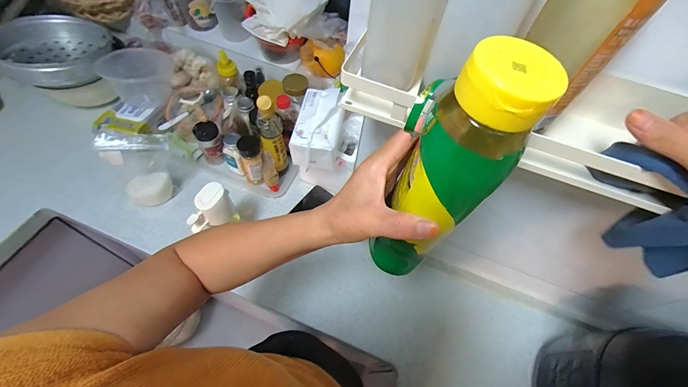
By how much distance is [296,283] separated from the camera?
68.8cm

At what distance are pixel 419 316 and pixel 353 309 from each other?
14.7 cm

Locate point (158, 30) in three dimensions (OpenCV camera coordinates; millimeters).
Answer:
(-577, -509, 947)

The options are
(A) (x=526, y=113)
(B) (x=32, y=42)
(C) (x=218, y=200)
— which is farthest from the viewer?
(B) (x=32, y=42)

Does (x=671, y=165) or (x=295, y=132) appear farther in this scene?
(x=295, y=132)

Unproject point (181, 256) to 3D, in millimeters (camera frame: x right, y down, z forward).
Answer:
(-179, 70, 333)

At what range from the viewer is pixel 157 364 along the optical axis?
0.24 meters

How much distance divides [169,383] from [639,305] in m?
0.79

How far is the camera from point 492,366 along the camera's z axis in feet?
2.11

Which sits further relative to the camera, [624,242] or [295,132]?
[295,132]

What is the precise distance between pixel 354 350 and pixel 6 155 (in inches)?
41.62

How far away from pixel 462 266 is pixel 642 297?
322 mm

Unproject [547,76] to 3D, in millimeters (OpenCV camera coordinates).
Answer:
(109, -63, 163)

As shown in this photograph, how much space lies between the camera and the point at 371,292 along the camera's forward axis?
0.70 m

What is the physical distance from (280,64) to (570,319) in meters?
0.99

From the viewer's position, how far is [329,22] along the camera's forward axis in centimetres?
84.4

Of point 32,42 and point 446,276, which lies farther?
point 32,42

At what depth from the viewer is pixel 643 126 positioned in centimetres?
23.0

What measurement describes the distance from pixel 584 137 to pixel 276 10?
29.75 inches

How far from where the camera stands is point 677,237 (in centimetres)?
26.1

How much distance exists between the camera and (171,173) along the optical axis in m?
0.81

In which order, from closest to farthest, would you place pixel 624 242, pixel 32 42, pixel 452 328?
pixel 624 242 → pixel 452 328 → pixel 32 42

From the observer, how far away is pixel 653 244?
0.28 meters
